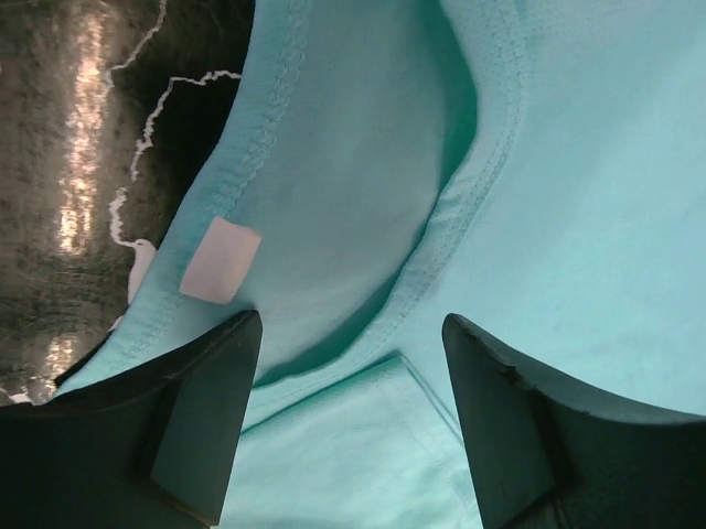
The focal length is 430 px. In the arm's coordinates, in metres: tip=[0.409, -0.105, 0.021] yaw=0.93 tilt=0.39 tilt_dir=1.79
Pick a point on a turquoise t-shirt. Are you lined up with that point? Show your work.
Turquoise t-shirt: at (574, 220)
Going straight down, the gripper lands at: (342, 306)
Error right in the picture ≈ 0.090 m
Error up in the picture ≈ 0.027 m
Picture right, in the arm's axes = (cos(yaw), sin(yaw)) = (cos(0.93), sin(0.93)) = (0.598, 0.802)
Picture up, in the arm's axes = (-sin(yaw), cos(yaw)) = (-0.802, 0.598)
Move = error right * picture right + error up * picture up = 0.090 * (0.598, 0.802) + 0.027 * (-0.802, 0.598) = (0.032, 0.088) m
Goal = tip + move = (0.409, -0.105) + (0.032, 0.088) = (0.441, -0.017) m
Length of the move = sqrt(0.032^2 + 0.088^2) = 0.094 m
Lined up (within 0.02 m)? 0.094 >= 0.02, so no
